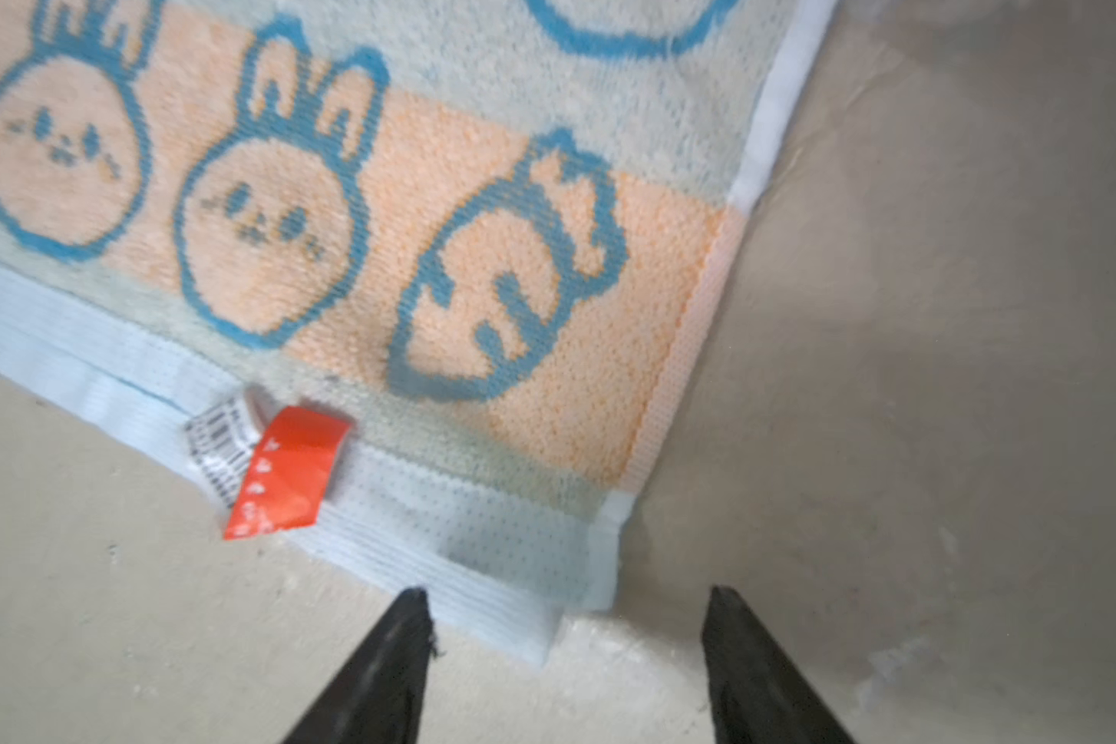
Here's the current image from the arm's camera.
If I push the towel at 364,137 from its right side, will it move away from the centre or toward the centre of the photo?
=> Away from the centre
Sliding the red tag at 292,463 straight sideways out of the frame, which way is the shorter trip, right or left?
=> Left
